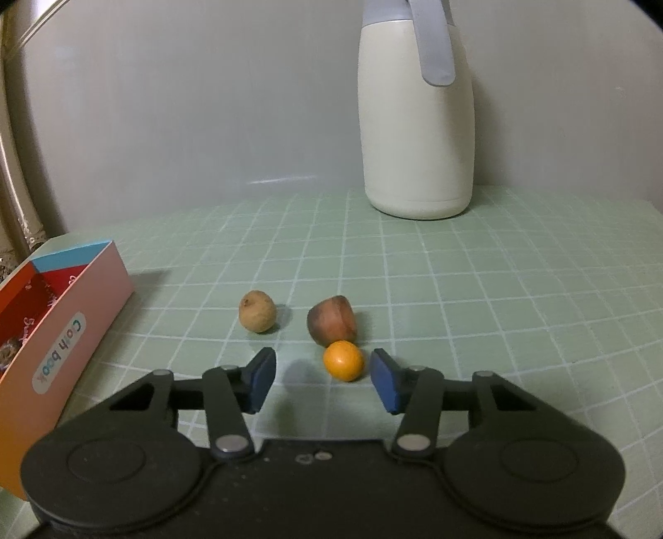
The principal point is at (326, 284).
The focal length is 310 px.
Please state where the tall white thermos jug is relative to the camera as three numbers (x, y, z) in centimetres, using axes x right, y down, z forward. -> 8.1, -18.6, 22.3
